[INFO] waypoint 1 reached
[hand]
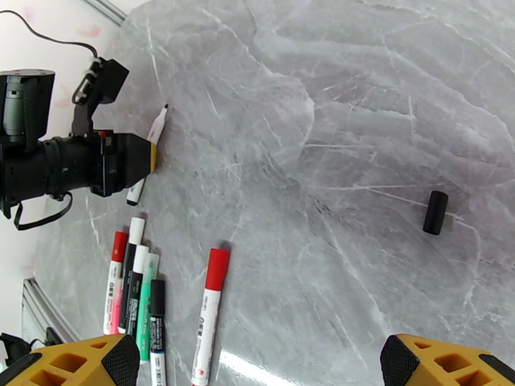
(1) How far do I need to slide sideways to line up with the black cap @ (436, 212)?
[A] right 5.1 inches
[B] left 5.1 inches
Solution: [A] right 5.1 inches
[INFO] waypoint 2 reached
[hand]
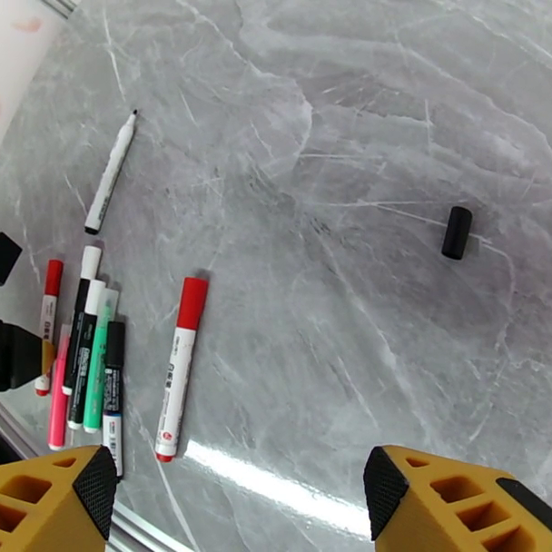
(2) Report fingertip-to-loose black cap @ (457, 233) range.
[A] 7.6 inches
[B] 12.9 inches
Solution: [A] 7.6 inches
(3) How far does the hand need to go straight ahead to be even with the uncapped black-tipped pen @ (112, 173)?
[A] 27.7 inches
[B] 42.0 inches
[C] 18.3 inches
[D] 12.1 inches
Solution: [D] 12.1 inches
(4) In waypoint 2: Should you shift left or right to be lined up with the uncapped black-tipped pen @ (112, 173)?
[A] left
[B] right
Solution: [A] left
